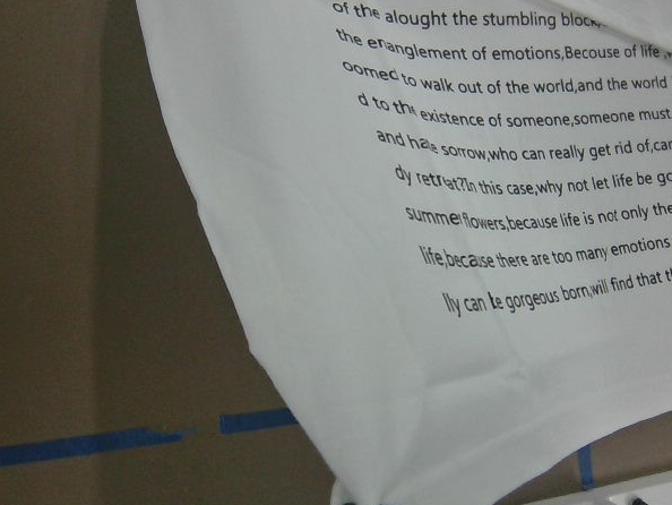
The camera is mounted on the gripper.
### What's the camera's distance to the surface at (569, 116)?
Depth: 269 mm.

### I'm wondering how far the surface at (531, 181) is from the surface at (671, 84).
They're about 107 mm apart.

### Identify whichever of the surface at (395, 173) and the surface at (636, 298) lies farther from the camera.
The surface at (636, 298) sits farther back.

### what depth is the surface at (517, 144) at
259 mm.

